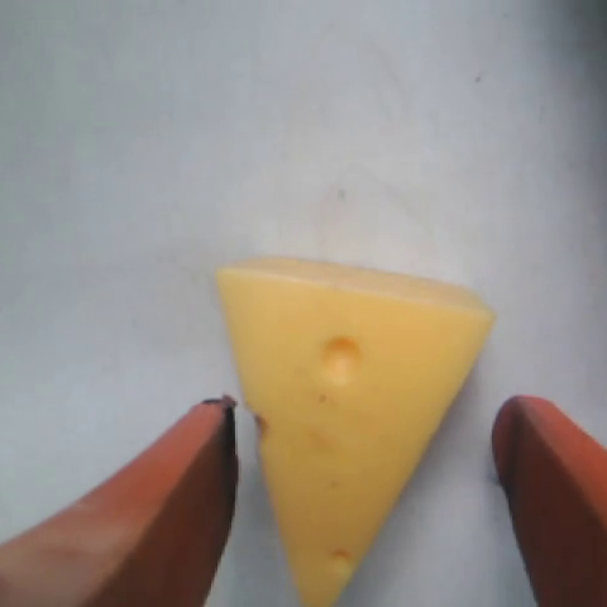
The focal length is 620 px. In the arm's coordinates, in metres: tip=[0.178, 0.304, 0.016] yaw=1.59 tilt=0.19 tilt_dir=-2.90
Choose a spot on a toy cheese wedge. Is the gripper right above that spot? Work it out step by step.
Toy cheese wedge: at (348, 405)
Spot straight below the gripper: (374, 442)
Error right in the picture: about -0.005 m
Error up in the picture: about 0.010 m
Picture right, in the arm's axes = (cos(yaw), sin(yaw)) = (cos(1.59), sin(1.59)) = (-0.019, 1.000)
Picture up, in the arm's axes = (-sin(yaw), cos(yaw)) = (-1.000, -0.019)
Move = error right * picture right + error up * picture up = -0.005 * (-0.019, 1.000) + 0.010 * (-1.000, -0.019) = (-0.010, -0.005) m
Goal = tip + move = (0.178, 0.304) + (-0.010, -0.005) = (0.168, 0.299) m
Length of the move = sqrt((-0.010)^2 + (-0.005)^2) = 0.011 m
Lined up (within 0.02 m)? 0.011 < 0.02, so yes
